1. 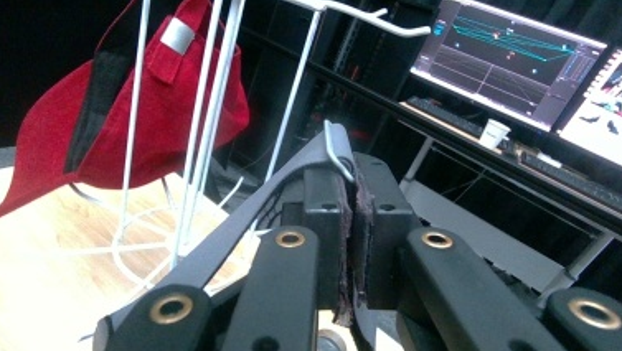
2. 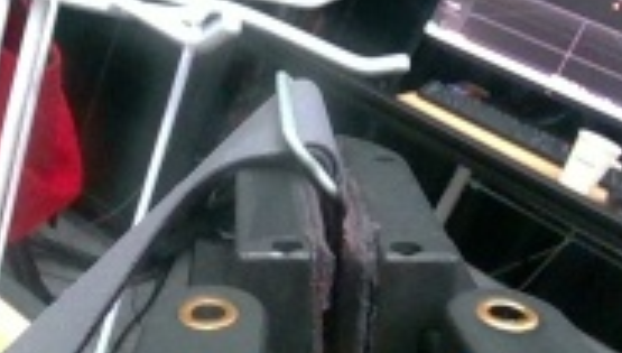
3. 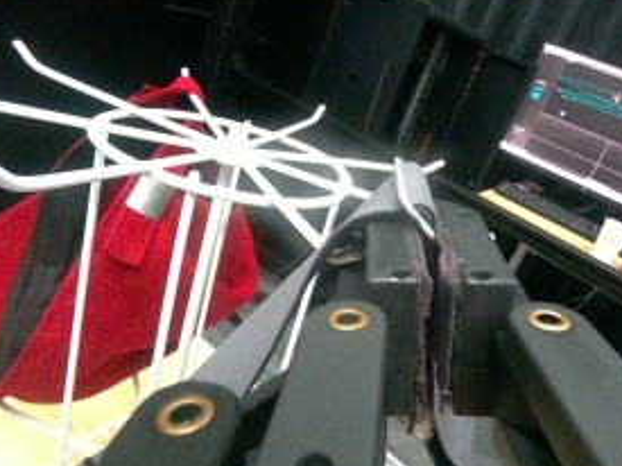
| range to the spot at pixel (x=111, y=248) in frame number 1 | 0.49 m |
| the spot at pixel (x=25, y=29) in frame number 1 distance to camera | 1.12 m |
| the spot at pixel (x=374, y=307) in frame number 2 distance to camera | 0.08 m |
